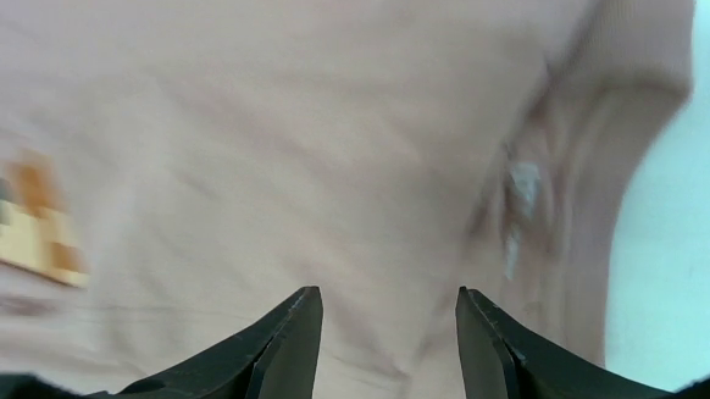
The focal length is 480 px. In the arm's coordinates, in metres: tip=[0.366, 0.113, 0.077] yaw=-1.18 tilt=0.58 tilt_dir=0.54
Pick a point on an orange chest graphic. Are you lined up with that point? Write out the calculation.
Orange chest graphic: at (39, 245)
Spot straight below the gripper: (404, 228)
Gap right in the image ≈ -0.189 m
Gap up in the image ≈ -0.013 m
Image right, in the arm's axes = (cos(yaw), sin(yaw)) = (cos(-1.18), sin(-1.18)) = (0.381, -0.925)
Image up, in the arm's axes = (-sin(yaw), cos(yaw)) = (0.925, 0.381)
Move = gap right × image right + gap up × image up = -0.189 × (0.381, -0.925) + (-0.013) × (0.925, 0.381) = (-0.084, 0.170) m
New position = tip + move = (0.366, 0.113) + (-0.084, 0.170) = (0.282, 0.283) m
Length of the move = √((-0.084)² + 0.170²) = 0.190 m
Lined up (within 0.02 m)? 0.190 ≥ 0.02, so no
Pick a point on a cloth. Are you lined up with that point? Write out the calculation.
Cloth: at (386, 123)
Spot straight below the gripper: (404, 228)
Gap right in the image ≈ -0.008 m
Gap up in the image ≈ 0.048 m
Image right, in the arm's axes = (cos(yaw), sin(yaw)) = (cos(-1.18), sin(-1.18)) = (0.381, -0.925)
Image up, in the arm's axes = (-sin(yaw), cos(yaw)) = (0.925, 0.381)
Move = gap right × image right + gap up × image up = -0.008 × (0.381, -0.925) + 0.048 × (0.925, 0.381) = (0.041, 0.026) m
New position = tip + move = (0.366, 0.113) + (0.041, 0.026) = (0.407, 0.139) m
Length of the move = √(0.041² + 0.026²) = 0.049 m
Lined up (within 0.02 m)? 0.049 ≥ 0.02, so no
